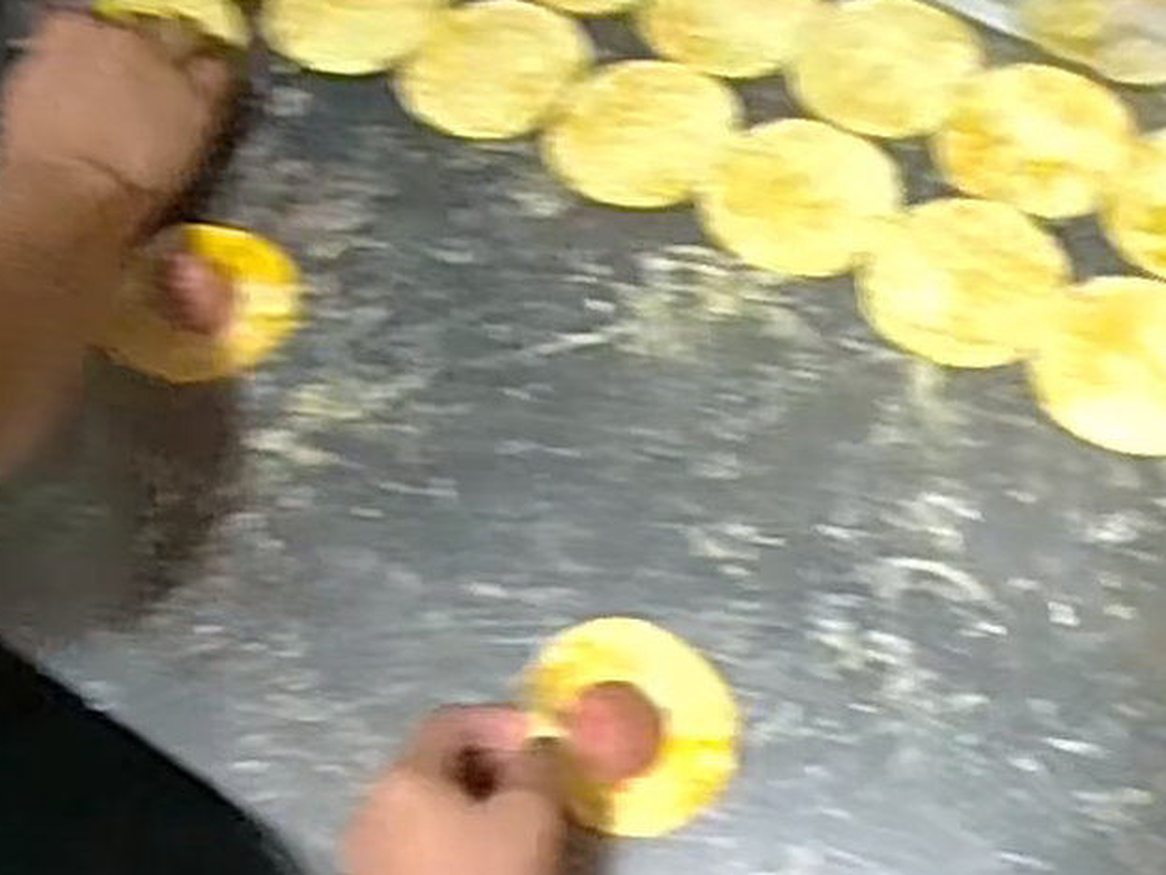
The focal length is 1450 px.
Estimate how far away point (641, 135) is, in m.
0.68
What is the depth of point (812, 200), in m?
0.66
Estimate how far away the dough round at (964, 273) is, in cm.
63.8
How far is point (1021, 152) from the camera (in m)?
0.66
